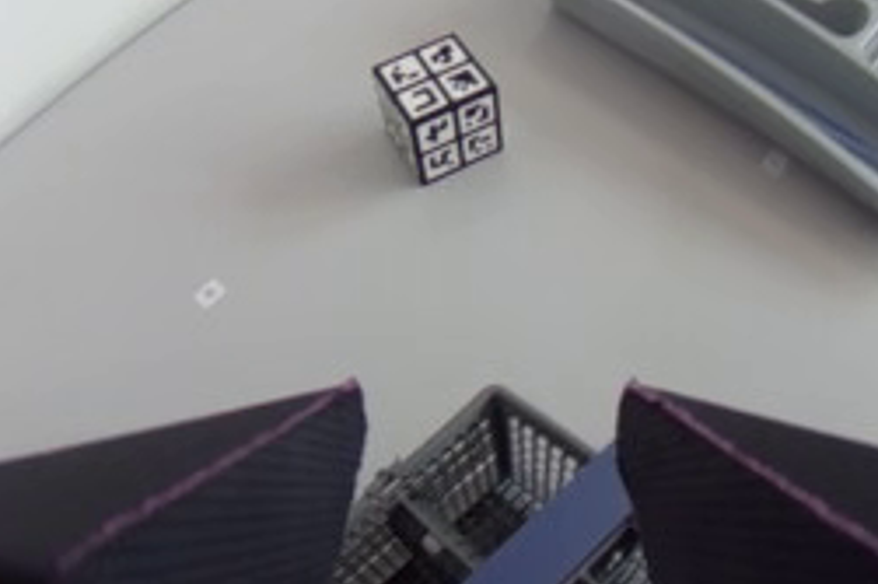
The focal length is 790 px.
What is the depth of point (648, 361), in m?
0.435
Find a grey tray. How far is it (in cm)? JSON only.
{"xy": [851, 33], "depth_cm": 55.0}
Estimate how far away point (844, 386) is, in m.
0.415
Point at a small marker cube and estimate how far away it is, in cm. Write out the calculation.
Location: (432, 85)
Opposite edges: (415, 51), (468, 166)
Apparent size = sqrt((468 - 415)^2 + (166 - 51)^2) = 127 px
True size ≈ 8.1 cm
Depth = focal length * true size / apparent size = 790 * 8.1 / 127 = 50.4 cm
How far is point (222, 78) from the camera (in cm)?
59.4
